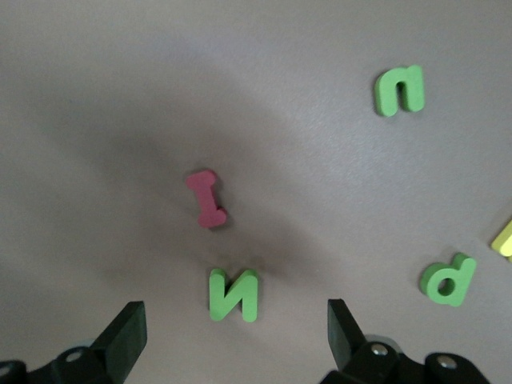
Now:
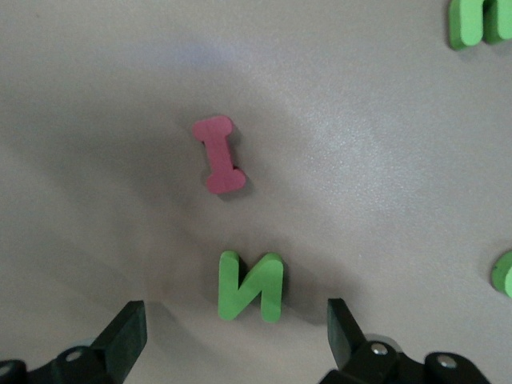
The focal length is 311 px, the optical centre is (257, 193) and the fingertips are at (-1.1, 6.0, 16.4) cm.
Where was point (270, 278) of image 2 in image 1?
[248, 289]
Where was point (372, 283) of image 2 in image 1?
[328, 290]
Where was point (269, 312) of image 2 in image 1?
[248, 313]
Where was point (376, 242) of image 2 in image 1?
[330, 259]
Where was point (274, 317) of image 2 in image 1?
[252, 317]
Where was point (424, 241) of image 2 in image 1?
[367, 258]
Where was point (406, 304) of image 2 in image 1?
[356, 306]
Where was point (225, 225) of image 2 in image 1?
[212, 249]
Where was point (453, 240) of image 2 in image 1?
[388, 257]
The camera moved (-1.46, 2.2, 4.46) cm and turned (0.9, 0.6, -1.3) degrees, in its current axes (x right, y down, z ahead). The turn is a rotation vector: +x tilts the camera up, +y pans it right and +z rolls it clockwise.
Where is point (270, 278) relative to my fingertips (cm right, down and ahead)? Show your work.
In image 1: (248, 289)
Lens distortion: small
Corrected for the turn = (248, 289) rotated by (-0.9, -0.6, 1.3) degrees = (242, 294)
Disparity in x = 242 - 270 = -28 px
Pixels from centre = 242 - 257 = -15 px
Depth = (focal length * move right - pixels from centre * move ahead) / disparity = (311 * (-1.46) - (-15) * 4.46) / (-28) = (-454.06 - (-66.9)) / (-28) = -387.16 / (-28) = 13.8 cm
Right of the camera = (x - centre x) * depth / focal length = (270 - 257) * 13.8 / 311 = 0.6 cm
Down from the camera = (y - centre y) * depth / focal length = (278 - 193) * 13.8 / 311 = 3.8 cm
Offset = (right, down, depth) - fingertips = (0.6, 3.8, 13.8) - (-1.1, 6.0, 16.4) = (1.7, -2.2, -2.6) cm
If I closed now, would that point be between the fingertips? no
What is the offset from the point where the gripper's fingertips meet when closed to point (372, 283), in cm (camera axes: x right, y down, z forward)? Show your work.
In image 1: (328, 290)
Lens distortion: small
Corrected for the turn = (328, 290) rotated by (-0.9, -0.6, 1.3) degrees = (323, 297)
Disparity in x = 323 - 372 = -49 px
Pixels from centre = 323 - 257 = 66 px
Depth = (focal length * move right - pixels from centre * move ahead) / disparity = (311 * (-1.46) - 66 * 4.46) / (-49) = (-454.06 - 294.36) / (-49) = -748.42 / (-49) = 15.3 cm
Right of the camera = (x - centre x) * depth / focal length = (372 - 257) * 15.3 / 311 = 5.7 cm
Down from the camera = (y - centre y) * depth / focal length = (283 - 193) * 15.3 / 311 = 4.4 cm
Offset = (right, down, depth) - fingertips = (5.7, 4.4, 15.3) - (-1.1, 6.0, 16.4) = (6.8, -1.6, -1.1) cm
If I closed now, would that point be between the fingertips? no
